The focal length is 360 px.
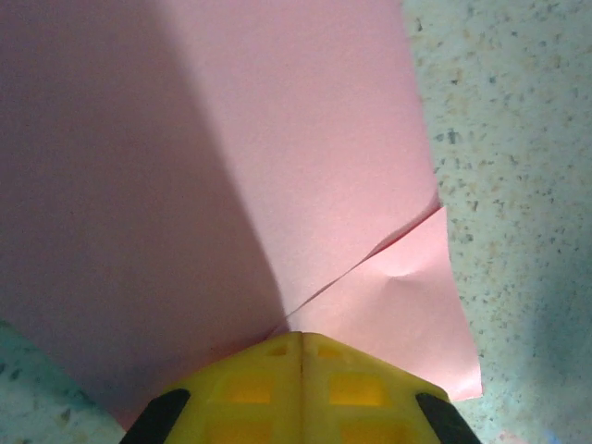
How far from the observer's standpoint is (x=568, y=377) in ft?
0.715

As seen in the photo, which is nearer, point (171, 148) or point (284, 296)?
point (171, 148)

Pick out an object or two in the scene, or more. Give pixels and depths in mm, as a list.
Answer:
- sheet (305, 148): 84 mm

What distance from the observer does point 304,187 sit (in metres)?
0.086

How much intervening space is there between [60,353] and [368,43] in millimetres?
93

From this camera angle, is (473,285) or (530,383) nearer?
(473,285)

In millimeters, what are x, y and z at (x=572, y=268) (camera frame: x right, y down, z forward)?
(145, 25, 187)

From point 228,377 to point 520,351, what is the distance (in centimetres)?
16.2

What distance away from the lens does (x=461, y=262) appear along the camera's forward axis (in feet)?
0.421

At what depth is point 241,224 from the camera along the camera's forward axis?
0.078 metres

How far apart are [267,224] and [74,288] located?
3.9cm

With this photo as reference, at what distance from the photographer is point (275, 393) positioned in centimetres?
6.4

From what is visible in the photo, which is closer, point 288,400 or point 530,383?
point 288,400

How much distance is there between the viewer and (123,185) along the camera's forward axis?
6.4cm

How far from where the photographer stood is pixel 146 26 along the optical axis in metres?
0.061

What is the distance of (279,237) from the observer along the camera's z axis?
8.4cm

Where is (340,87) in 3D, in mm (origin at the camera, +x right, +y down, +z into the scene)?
(11, -32, 86)

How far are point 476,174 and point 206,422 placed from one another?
0.112m
